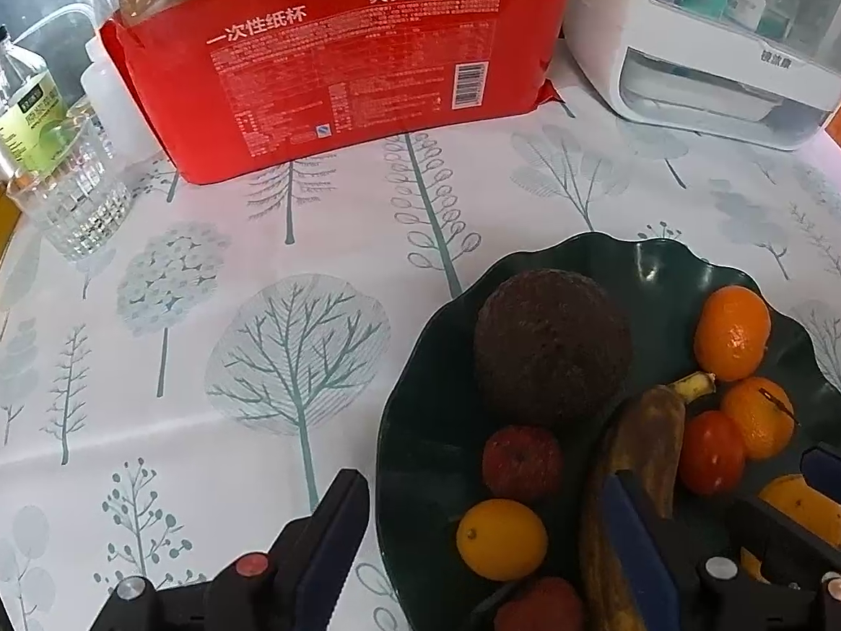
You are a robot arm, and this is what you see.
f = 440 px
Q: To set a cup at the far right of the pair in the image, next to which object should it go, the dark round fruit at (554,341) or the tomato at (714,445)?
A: the tomato
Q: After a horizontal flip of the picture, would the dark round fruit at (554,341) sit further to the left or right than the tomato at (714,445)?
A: right
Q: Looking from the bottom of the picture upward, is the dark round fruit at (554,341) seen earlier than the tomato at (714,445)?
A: no
